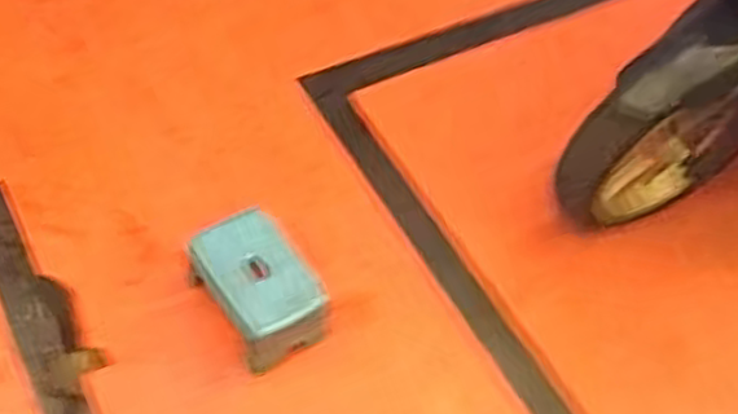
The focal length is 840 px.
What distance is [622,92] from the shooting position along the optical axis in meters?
1.60

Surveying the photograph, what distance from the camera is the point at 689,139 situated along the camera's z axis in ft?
5.81

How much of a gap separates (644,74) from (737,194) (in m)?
0.63

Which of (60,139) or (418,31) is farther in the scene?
(418,31)

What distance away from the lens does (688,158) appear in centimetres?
179.5

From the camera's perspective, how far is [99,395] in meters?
1.54

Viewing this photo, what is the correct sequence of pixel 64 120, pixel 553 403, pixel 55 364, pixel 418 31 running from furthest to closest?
1. pixel 418 31
2. pixel 64 120
3. pixel 553 403
4. pixel 55 364

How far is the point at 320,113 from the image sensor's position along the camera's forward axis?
207.2 cm

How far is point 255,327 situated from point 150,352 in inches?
9.47

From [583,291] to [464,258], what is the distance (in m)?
0.26

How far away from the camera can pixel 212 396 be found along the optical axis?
1562mm

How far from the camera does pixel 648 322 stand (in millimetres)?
1829

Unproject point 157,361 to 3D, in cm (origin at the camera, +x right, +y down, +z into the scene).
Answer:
(-42.0, 30.5, 159.0)

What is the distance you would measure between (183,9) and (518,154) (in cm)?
94.0

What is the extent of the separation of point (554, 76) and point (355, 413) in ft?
3.19

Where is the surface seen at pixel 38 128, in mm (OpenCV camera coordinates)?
(-780, -184, 1907)

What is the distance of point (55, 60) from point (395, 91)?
2.770 ft

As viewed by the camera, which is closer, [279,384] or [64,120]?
[279,384]

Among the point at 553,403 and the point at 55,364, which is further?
the point at 553,403

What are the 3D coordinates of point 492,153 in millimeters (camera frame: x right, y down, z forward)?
(273, -117, 2013)

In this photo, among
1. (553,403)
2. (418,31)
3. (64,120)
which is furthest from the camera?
(418,31)

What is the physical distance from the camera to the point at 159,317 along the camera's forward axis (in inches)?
64.52

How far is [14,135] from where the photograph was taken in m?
1.89
